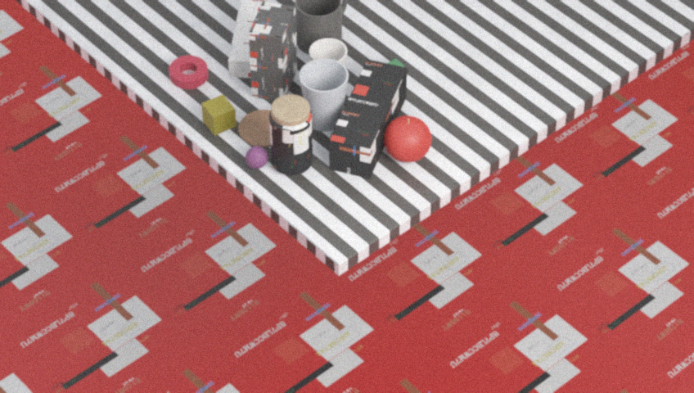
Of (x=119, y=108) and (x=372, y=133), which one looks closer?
(x=372, y=133)

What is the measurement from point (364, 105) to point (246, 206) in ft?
3.858

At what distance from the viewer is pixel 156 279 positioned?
14.724 ft

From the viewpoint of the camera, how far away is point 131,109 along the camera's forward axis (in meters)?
4.865

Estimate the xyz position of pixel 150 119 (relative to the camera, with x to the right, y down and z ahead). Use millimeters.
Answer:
(-474, -185, 4840)

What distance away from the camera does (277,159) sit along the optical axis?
11.393ft

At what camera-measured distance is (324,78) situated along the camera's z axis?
3568 millimetres

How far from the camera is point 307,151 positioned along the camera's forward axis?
346.5cm

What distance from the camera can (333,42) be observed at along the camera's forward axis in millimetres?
3631

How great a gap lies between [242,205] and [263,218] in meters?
0.065

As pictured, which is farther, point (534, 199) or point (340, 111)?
point (534, 199)

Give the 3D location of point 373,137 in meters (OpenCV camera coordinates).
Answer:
(0.046, -0.102, 3.456)

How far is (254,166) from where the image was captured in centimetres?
349.0

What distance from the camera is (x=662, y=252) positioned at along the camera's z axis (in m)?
4.543

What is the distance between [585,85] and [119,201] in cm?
140.5

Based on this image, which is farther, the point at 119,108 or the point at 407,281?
the point at 119,108

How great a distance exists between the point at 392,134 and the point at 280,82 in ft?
0.814
